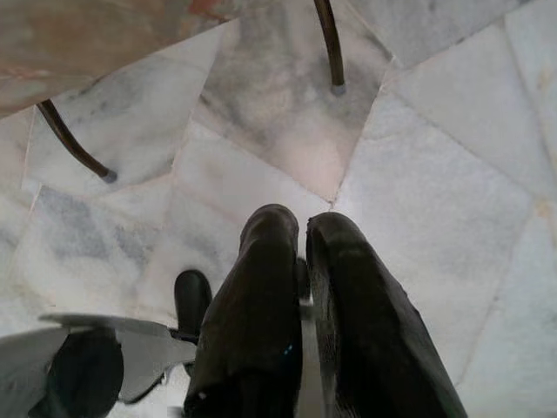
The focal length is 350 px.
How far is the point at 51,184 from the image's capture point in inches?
27.33

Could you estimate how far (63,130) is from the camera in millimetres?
550

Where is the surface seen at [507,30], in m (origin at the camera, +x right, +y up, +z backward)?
(0.421, 0.318, -0.633)

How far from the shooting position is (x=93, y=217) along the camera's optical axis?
26.86 inches

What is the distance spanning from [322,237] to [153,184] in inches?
25.30

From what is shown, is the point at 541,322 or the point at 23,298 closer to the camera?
the point at 541,322

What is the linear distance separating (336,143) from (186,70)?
318mm

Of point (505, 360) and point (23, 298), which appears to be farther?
point (23, 298)

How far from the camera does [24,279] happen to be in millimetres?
697

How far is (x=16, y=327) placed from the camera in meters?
0.699

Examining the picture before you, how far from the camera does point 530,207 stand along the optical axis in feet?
2.034

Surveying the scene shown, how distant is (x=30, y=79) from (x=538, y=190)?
78.8cm

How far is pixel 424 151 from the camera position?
635 millimetres

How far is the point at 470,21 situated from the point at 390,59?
0.160 m

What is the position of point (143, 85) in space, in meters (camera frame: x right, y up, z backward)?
(-0.257, 0.232, -0.680)

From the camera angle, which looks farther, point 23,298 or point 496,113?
point 23,298

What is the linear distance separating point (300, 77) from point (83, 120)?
1.417ft

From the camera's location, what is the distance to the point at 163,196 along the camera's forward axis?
26.33 inches

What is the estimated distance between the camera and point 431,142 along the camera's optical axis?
0.635 meters

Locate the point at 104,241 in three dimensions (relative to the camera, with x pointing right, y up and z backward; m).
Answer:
(-0.332, -0.070, -0.678)

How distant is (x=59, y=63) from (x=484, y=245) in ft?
2.283
